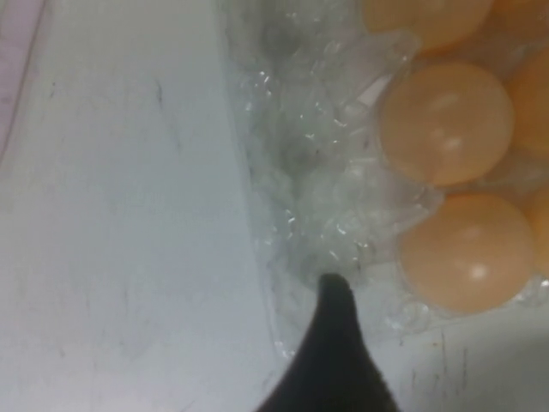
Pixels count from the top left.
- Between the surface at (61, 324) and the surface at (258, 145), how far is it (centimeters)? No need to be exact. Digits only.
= 11
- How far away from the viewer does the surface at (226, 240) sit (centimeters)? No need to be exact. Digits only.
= 22
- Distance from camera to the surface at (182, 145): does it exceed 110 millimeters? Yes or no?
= Yes.
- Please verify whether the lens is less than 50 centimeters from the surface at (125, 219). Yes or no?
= Yes.
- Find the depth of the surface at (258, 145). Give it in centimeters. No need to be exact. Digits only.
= 22
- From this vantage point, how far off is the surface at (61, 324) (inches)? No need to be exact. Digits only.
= 8
